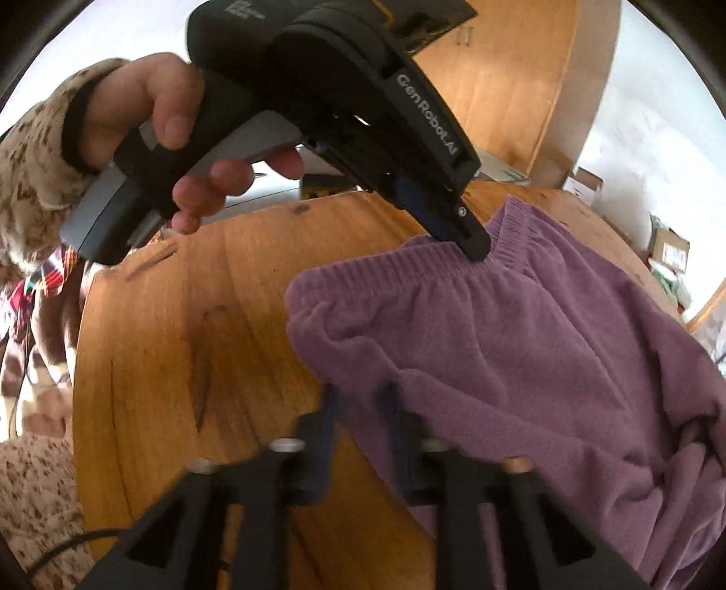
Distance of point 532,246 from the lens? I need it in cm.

20.0

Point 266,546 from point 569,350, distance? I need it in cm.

18.5

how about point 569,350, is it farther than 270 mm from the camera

no

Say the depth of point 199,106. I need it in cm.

6.5

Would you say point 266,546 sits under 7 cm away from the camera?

yes

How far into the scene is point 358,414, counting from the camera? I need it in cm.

11.8

